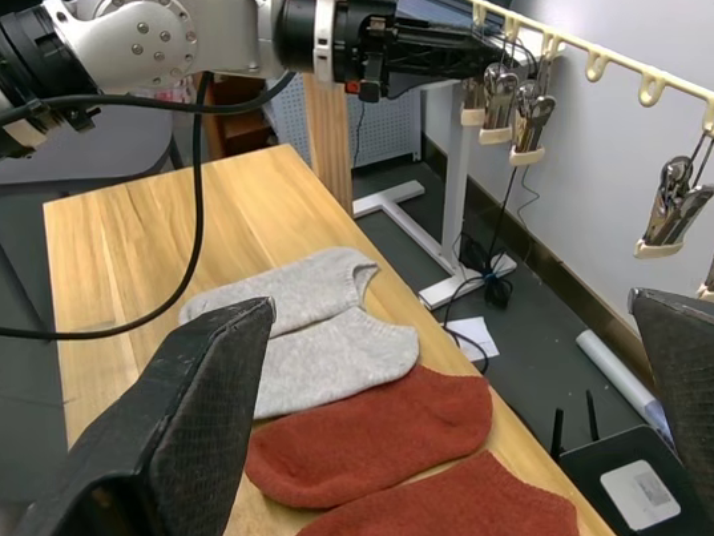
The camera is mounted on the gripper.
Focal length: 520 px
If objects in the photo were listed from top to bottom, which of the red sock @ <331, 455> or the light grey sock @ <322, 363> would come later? The red sock
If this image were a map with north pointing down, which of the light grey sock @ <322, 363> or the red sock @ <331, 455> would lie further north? The red sock
